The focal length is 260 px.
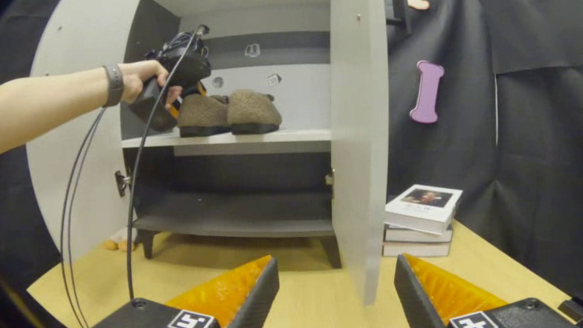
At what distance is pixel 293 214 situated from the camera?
1.694ft

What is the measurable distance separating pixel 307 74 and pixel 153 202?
581 millimetres

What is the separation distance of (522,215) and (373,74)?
3.291 ft

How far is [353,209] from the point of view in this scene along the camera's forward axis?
28.6 centimetres

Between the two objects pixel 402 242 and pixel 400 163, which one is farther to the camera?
pixel 400 163

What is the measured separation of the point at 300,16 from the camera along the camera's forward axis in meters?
0.63

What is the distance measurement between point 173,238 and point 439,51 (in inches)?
47.59

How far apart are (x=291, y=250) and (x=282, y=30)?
68.5cm

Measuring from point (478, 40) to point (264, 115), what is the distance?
3.336ft

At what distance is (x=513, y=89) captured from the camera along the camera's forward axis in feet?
2.14

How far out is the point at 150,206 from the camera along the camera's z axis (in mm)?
564

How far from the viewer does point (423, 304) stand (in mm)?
81

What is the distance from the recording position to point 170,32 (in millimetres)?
614

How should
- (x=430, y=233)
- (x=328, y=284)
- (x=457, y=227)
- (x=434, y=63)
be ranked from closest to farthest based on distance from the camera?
(x=328, y=284) < (x=430, y=233) < (x=457, y=227) < (x=434, y=63)

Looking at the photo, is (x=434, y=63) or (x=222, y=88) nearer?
(x=222, y=88)

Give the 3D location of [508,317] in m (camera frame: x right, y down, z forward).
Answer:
(0.073, 0.065, 0.046)

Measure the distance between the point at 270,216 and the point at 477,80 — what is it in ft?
3.29

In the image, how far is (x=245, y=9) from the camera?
636mm

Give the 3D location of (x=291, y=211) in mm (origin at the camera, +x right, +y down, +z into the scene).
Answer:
(-2, 117, 536)

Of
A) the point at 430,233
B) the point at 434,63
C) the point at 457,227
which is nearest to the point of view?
the point at 430,233

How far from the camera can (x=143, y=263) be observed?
49.6 centimetres

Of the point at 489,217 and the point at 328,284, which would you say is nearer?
the point at 328,284

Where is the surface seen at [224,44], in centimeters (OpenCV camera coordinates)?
(-22.3, -40.8, 67.0)
